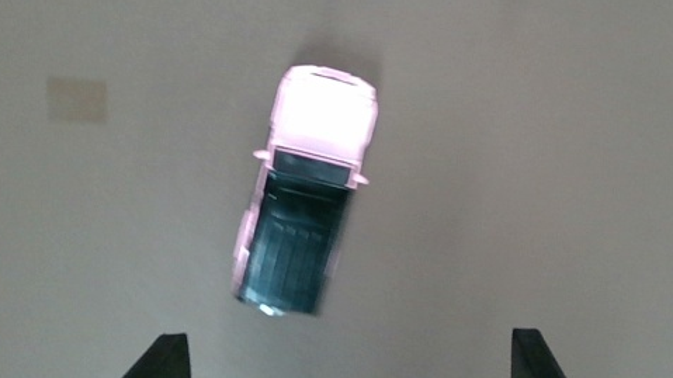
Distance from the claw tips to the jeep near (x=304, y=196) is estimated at 0.114 m.
